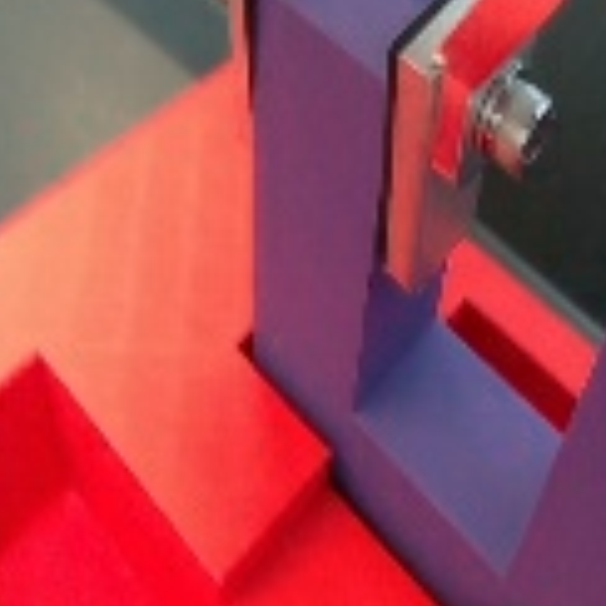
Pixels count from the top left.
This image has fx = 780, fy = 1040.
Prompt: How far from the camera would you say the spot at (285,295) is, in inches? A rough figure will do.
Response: ~6 inches

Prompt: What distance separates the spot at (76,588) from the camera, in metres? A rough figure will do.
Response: ~0.20 metres

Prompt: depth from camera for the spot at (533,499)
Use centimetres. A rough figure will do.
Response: ~16 centimetres

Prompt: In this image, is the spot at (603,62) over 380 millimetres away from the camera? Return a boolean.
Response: false

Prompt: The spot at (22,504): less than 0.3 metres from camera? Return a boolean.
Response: true

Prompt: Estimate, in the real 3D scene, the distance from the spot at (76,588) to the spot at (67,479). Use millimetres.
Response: ~23 millimetres

